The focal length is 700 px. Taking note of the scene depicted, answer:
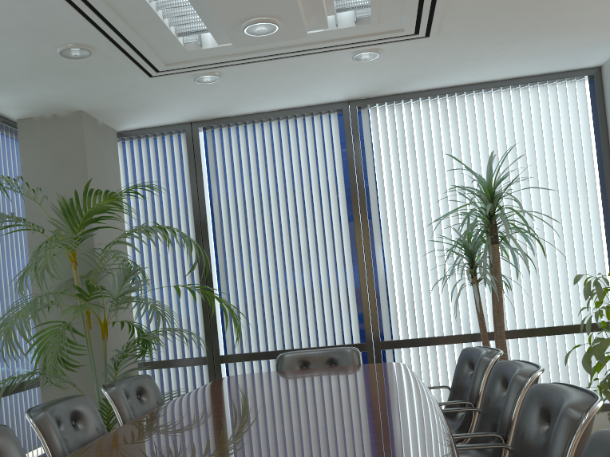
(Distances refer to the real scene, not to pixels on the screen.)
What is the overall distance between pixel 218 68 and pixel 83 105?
135 centimetres

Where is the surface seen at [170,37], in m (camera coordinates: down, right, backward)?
(-1.24, -0.87, -4.64)

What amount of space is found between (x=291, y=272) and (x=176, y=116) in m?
1.81

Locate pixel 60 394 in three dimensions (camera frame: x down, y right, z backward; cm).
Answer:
(142, -209, -587)

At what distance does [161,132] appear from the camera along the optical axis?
6.86 metres

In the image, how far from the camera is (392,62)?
5.70m

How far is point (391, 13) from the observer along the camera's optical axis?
4.70 m

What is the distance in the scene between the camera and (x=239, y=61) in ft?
17.2

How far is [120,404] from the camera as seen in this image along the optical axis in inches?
161

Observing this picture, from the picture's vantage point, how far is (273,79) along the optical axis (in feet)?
19.0

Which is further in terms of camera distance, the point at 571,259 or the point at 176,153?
the point at 176,153

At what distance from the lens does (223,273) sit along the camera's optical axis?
6761 millimetres

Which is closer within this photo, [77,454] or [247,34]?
[77,454]

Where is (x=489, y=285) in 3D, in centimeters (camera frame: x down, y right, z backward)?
(49, 158, -607)

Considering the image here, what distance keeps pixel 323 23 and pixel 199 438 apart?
2759 mm

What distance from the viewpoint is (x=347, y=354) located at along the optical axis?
17.2 ft

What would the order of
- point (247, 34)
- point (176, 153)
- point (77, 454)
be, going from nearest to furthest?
1. point (77, 454)
2. point (247, 34)
3. point (176, 153)

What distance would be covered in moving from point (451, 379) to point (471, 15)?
3252mm

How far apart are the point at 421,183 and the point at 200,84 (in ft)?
7.47

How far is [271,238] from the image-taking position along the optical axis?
6741 millimetres

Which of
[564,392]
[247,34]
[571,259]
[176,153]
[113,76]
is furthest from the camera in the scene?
[176,153]

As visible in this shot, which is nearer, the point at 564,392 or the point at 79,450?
the point at 564,392

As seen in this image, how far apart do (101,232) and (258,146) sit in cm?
173
